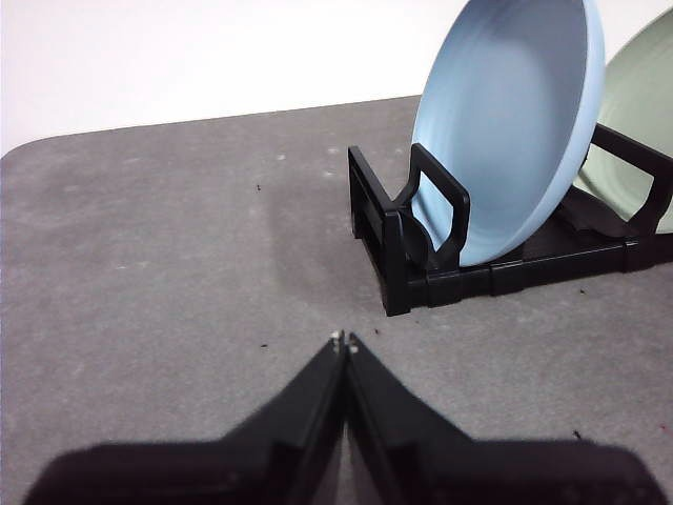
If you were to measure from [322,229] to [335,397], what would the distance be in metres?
0.328

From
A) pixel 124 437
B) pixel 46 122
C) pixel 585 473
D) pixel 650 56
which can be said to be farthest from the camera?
pixel 46 122

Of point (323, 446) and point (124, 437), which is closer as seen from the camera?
point (323, 446)

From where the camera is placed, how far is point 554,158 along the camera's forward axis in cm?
27.2

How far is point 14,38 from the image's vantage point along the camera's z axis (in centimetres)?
63.9

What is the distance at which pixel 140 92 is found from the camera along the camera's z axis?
701mm

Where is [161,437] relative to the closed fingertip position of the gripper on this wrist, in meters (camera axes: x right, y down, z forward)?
(-0.097, 0.067, 0.128)

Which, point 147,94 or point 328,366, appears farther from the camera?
point 147,94

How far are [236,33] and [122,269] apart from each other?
440mm

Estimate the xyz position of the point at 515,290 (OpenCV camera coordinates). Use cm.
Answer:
(12.0, 2.6, 33.4)

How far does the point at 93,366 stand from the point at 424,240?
9.33 inches

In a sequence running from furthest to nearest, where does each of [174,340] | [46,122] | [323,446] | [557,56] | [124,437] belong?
[46,122]
[174,340]
[557,56]
[124,437]
[323,446]

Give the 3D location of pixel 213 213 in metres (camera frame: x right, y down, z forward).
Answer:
(-0.127, -0.039, 0.464)

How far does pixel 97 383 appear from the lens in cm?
28.6

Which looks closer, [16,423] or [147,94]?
[16,423]

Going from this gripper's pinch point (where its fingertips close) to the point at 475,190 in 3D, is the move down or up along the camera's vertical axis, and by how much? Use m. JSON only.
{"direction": "up", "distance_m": 0.076}

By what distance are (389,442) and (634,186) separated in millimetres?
404

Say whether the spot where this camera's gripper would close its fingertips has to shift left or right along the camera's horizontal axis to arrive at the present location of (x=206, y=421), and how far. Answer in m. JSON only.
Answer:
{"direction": "left", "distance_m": 0.075}

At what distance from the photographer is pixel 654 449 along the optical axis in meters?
0.227

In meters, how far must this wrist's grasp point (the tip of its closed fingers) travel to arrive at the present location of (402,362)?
0.170

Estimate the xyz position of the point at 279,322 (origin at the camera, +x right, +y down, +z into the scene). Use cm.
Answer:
(-4.4, 4.7, 32.3)

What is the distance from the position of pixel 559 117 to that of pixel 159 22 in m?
0.588

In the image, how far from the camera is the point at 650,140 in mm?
398

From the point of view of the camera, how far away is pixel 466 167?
0.373 meters

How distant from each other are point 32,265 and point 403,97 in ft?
1.874

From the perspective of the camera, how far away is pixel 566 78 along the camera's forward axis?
27.5cm

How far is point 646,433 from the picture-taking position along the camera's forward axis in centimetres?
23.5
